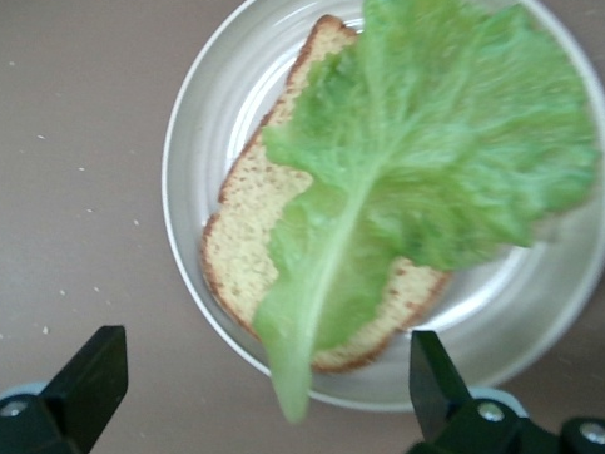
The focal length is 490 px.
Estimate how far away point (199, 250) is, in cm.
24.6
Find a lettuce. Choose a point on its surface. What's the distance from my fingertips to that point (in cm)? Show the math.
Where the fingertips would meet: at (273, 340), depth ≈ 16.4 cm
Lettuce: at (440, 136), depth ≈ 18.4 cm
Forward = object depth − fingertip depth = 18.4 − 16.4 = 2.0 cm
Right of the fingertips ≈ 6.2 cm
Down from the fingertips ≈ -7.0 cm
Straight-line distance = √(forward² + right² + down²) = √(2.0² + 6.2² + (-7.0)²) = 9.6 cm
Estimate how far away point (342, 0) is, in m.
0.230
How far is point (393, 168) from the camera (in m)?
0.186
